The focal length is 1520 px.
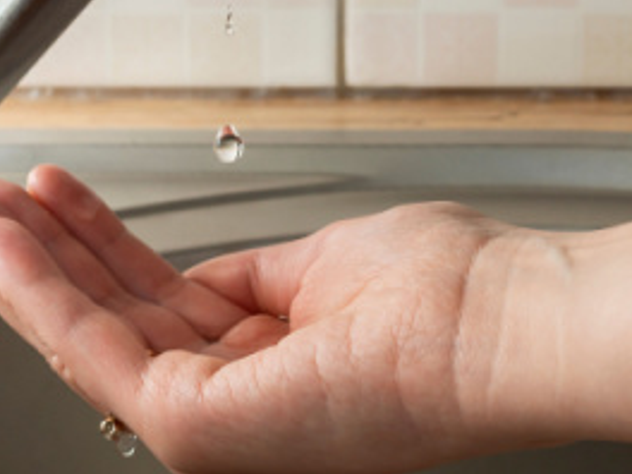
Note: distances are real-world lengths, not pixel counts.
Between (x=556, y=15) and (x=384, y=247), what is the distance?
0.48 meters

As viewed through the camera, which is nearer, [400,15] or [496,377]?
[496,377]

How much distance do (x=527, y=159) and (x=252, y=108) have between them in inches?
8.2

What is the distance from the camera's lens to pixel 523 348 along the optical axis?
50 cm

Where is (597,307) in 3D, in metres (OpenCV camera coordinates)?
(0.09, 0.02, 0.49)

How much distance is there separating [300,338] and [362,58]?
0.54 m

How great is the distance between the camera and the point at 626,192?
2.85 feet

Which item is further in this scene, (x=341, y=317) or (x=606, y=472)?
(x=606, y=472)

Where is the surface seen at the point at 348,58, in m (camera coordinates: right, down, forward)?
(0.02, -0.12, 1.03)

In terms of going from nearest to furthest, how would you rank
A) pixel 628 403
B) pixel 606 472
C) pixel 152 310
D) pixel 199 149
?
pixel 628 403 < pixel 152 310 < pixel 606 472 < pixel 199 149

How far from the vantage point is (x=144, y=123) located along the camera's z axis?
0.98 metres

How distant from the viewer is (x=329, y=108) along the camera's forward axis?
3.33 feet

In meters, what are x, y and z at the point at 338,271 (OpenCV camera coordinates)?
(0.01, 0.01, 0.59)

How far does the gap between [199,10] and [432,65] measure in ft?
0.53

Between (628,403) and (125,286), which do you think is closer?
(628,403)

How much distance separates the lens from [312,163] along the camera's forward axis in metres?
0.90

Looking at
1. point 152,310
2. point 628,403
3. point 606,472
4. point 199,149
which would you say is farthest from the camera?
point 199,149

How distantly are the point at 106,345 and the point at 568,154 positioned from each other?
0.44 m

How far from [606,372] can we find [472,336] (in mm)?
51

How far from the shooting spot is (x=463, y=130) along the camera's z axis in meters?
0.94

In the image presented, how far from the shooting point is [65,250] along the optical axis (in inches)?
24.1

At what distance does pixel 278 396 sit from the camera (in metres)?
0.50

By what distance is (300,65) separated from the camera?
103 centimetres
